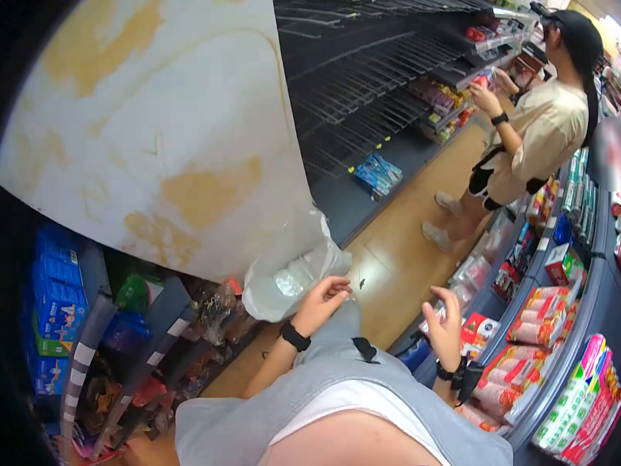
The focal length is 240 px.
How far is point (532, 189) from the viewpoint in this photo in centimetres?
66.3

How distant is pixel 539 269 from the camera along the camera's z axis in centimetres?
52.7

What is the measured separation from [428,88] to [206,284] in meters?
1.767

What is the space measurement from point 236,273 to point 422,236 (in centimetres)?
117.4

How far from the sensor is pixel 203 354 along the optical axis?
1088 millimetres

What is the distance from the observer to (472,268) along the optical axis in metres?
1.120

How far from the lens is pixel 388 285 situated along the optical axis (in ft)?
4.478

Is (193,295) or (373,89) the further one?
(193,295)

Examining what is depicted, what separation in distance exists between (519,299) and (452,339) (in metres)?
0.495

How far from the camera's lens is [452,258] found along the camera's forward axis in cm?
136.0

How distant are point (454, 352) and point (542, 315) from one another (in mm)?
405

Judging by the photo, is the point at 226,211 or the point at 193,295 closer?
the point at 226,211

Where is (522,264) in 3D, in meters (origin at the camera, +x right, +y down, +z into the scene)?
(1.022, 0.144, 0.807)

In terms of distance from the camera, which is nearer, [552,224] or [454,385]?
[454,385]

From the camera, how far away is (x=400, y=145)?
59.71 inches

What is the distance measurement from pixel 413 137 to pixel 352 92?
1.157 metres

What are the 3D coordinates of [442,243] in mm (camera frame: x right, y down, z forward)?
(831, 61, 1344)

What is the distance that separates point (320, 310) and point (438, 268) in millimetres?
1227

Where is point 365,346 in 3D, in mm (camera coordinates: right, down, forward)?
(111, 240, 455)

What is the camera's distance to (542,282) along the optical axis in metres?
0.511

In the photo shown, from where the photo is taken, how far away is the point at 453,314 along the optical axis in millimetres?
315
